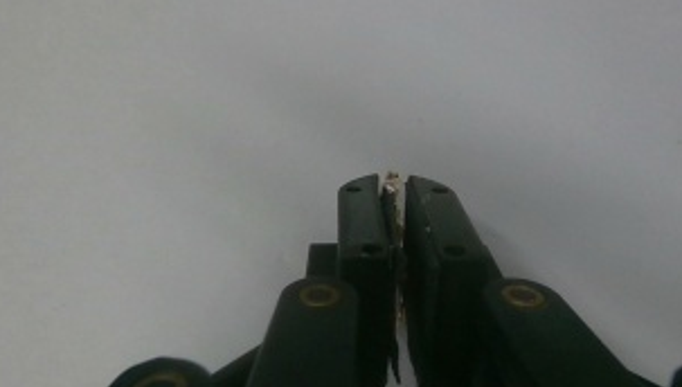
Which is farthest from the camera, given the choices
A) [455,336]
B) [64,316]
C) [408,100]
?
[408,100]

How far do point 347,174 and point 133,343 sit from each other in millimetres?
67

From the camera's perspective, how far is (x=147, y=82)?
14.6 cm

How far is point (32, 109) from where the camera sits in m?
0.143

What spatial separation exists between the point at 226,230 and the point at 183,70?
5.4 cm

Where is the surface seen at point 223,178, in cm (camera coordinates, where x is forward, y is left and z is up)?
(13.2, 3.2, 0.4)

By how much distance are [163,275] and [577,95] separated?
124 mm

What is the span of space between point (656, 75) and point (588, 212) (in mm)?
53

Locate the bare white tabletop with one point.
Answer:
(93, 93)

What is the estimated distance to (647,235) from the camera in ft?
0.405

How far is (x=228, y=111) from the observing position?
0.141 m

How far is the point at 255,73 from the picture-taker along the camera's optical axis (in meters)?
0.147

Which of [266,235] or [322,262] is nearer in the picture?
[322,262]

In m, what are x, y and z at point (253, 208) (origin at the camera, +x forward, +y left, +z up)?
(0.128, 0.023, -0.004)

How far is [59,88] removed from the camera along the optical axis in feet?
0.478

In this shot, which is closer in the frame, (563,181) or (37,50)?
(563,181)

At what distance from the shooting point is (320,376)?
2.12 inches

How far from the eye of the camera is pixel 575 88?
0.142m
